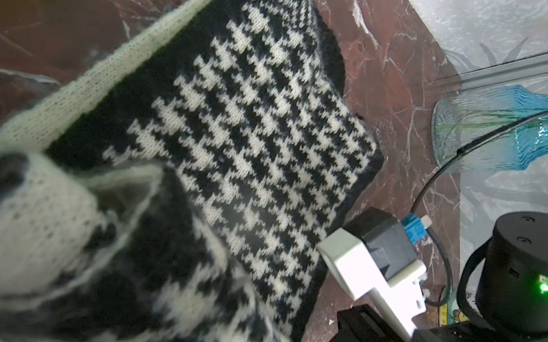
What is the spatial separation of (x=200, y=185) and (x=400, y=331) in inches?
5.70

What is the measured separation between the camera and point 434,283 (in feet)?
1.664

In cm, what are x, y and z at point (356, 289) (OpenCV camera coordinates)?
(4.5, 6.2, 16.9)

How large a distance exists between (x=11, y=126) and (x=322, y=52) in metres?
0.229

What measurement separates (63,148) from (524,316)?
25.9 centimetres

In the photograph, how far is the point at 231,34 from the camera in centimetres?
19.9

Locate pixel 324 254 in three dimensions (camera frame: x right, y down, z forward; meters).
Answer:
(0.029, 0.046, 0.177)

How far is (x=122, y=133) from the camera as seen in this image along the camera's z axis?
5.83 inches

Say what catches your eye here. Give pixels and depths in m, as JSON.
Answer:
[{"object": "scarf", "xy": [248, 119], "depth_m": 0.203}]

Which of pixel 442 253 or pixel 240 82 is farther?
pixel 442 253

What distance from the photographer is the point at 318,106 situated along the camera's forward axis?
254 millimetres

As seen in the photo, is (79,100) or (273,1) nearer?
(79,100)

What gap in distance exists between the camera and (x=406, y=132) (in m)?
0.446

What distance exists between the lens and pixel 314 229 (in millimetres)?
239

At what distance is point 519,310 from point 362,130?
17.1 cm

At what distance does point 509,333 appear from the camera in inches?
7.37

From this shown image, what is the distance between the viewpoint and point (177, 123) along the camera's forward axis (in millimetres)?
169

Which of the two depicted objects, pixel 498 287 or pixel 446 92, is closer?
pixel 498 287
